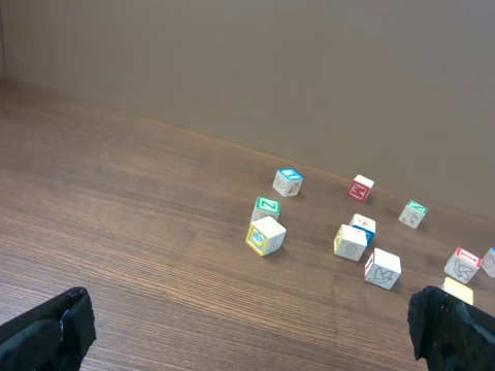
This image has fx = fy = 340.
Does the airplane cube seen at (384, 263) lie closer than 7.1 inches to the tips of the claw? No.
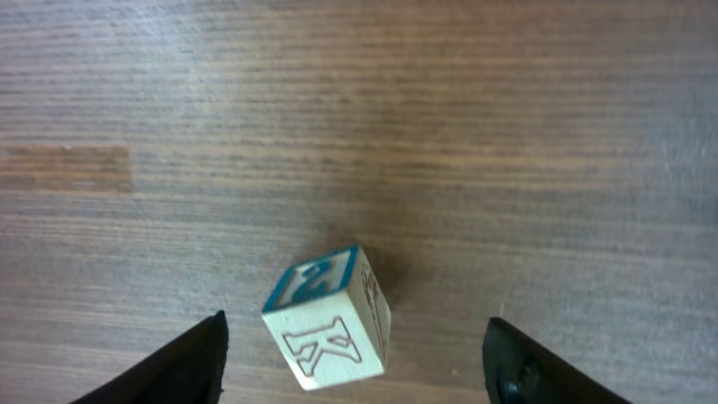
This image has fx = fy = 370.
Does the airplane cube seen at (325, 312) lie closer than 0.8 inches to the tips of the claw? Yes.
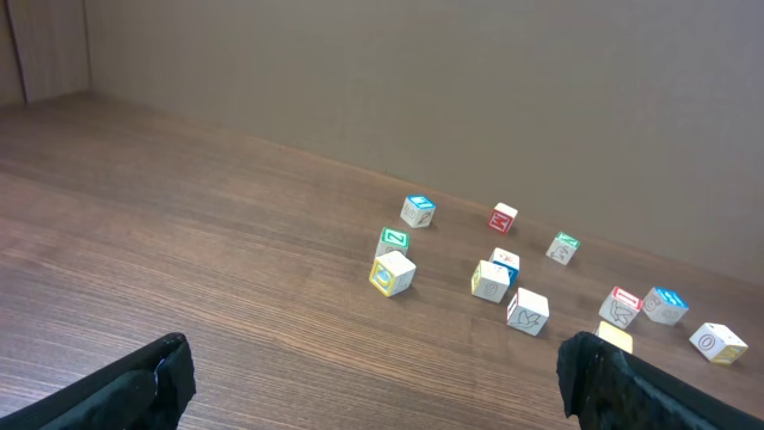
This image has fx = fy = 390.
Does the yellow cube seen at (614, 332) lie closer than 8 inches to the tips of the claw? No.
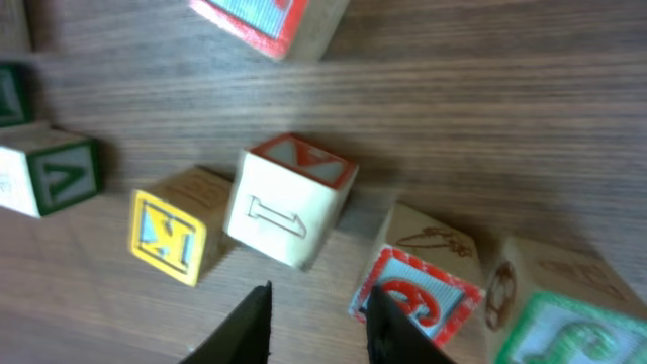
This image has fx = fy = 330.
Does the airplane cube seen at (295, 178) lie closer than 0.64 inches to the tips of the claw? No.
